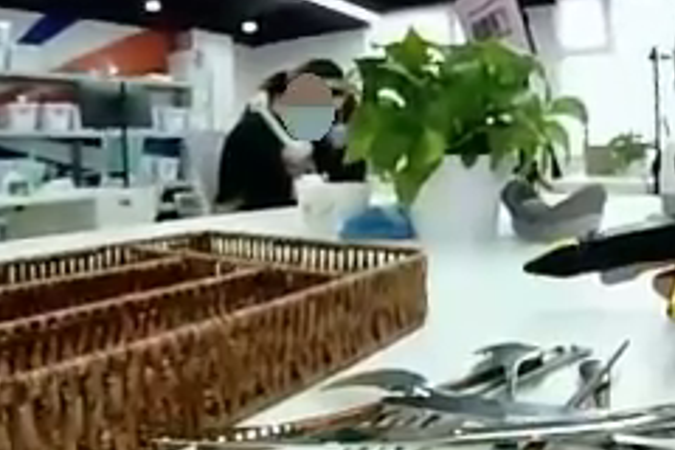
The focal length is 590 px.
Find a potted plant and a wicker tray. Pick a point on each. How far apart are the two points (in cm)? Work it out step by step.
Potted plant: pixel (457, 119), depth: about 77.6 cm
Wicker tray: pixel (49, 347), depth: about 28.3 cm
Difference in the image plane: about 40.2 cm
Depth difference = 77.6 - 28.3 = 49.3 cm
Total distance = sqrt(difference in the image plane^2 + depth difference^2) = sqrt(40.2^2 + 49.3^2) = 63.6 cm
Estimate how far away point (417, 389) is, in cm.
26.4
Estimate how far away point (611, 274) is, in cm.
38.5
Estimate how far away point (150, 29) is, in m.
5.300
